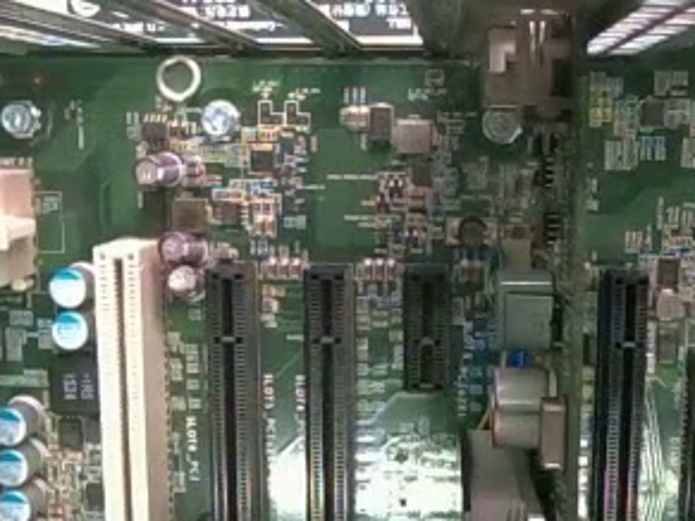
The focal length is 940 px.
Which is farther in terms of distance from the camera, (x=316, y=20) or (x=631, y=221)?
(x=631, y=221)

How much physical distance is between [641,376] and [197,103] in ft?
0.356

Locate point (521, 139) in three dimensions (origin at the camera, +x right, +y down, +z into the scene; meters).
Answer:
(0.036, -0.025, 0.193)

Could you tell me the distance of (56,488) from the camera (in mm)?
213

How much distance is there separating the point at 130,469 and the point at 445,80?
10.4 cm

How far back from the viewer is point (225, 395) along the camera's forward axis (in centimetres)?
20.5

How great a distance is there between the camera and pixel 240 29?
166 mm

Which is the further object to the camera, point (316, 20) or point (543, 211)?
point (543, 211)

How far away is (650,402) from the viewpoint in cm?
19.5

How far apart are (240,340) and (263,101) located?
0.164 feet

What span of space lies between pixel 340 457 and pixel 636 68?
104mm

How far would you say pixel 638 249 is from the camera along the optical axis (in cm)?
19.2

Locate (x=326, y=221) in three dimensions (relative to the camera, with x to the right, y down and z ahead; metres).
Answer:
(-0.004, -0.008, 0.200)

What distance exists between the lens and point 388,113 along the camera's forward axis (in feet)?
0.639

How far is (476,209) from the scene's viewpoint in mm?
196

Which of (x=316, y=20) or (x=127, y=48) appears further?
(x=127, y=48)

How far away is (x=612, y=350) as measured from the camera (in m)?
0.191

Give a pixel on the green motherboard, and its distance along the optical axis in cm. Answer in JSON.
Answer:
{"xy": [392, 213], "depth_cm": 19.8}
